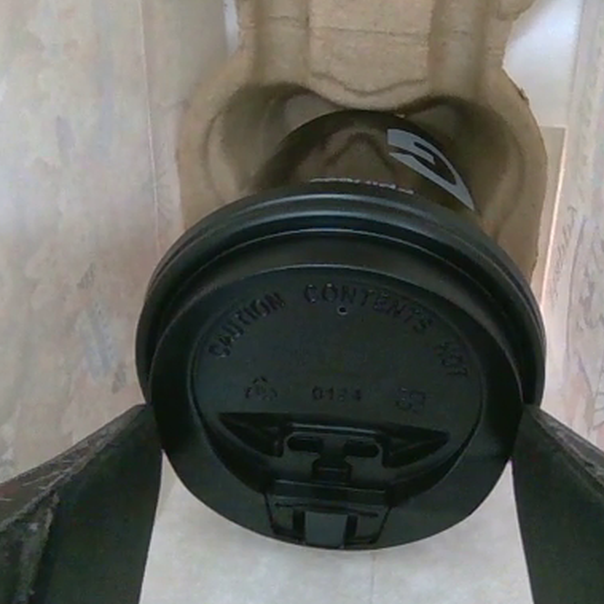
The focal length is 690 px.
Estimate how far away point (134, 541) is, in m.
0.125
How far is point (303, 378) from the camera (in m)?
0.137
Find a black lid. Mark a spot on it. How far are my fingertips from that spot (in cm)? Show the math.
Where the fingertips would meet: pixel (339, 422), depth ≈ 14.9 cm
Black lid: pixel (340, 337), depth ≈ 13.3 cm
Ahead = object depth - fingertip depth = 13.3 - 14.9 = -1.6 cm
Right of the fingertips ≈ 0.1 cm
Down from the fingertips ≈ -1.8 cm
Total distance = √(ahead² + right² + down²) = √((-1.6)² + 0.1² + (-1.8)²) = 2.4 cm
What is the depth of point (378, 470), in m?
0.145
